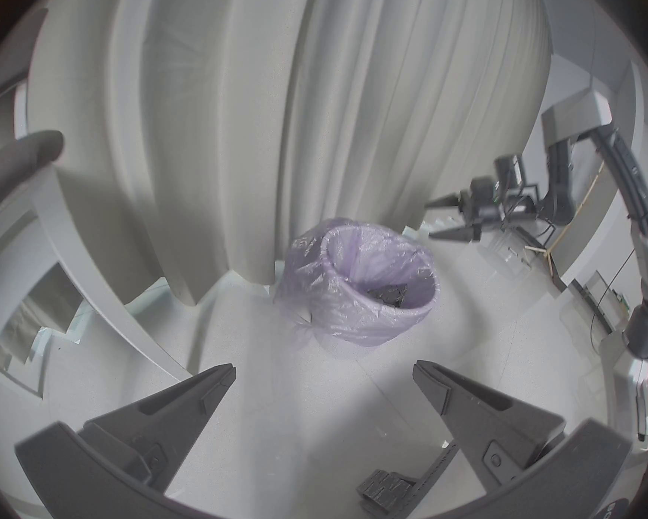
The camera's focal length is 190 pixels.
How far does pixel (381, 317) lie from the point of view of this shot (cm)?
25.0

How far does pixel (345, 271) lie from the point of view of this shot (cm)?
43.2

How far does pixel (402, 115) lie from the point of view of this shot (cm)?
46.3

